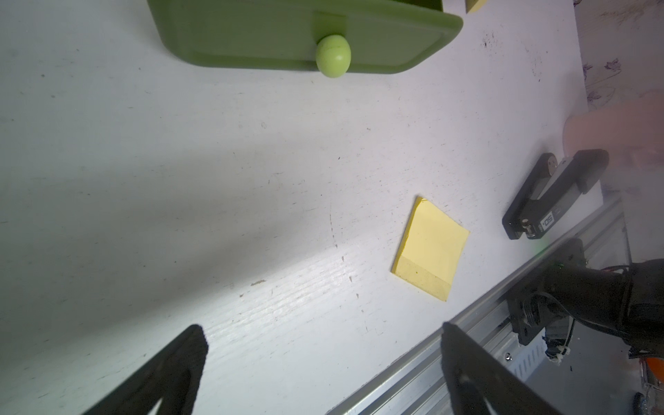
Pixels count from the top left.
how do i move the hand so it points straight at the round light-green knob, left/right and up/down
0.003 m to the right and 0.103 m up should do it.
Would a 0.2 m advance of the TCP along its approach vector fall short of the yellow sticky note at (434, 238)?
Nope
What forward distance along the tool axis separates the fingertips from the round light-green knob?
About 0.112 m.
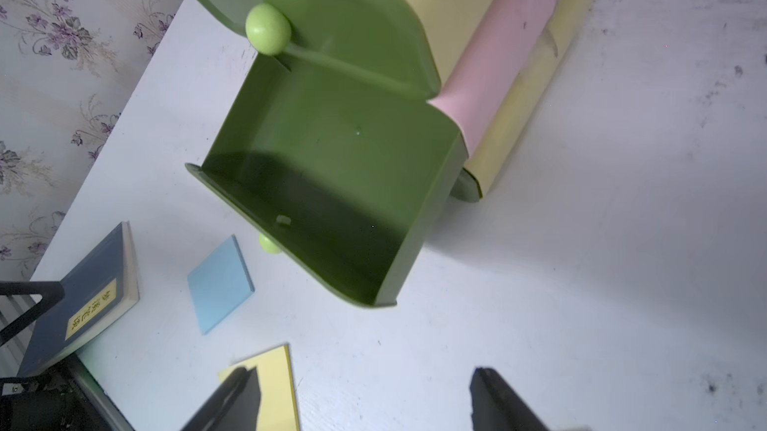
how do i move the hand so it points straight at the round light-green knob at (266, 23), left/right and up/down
0.048 m to the left and 0.085 m up should do it.
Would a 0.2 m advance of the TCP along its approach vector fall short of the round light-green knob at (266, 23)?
Nope
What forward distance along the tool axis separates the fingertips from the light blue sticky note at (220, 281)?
About 0.242 m.
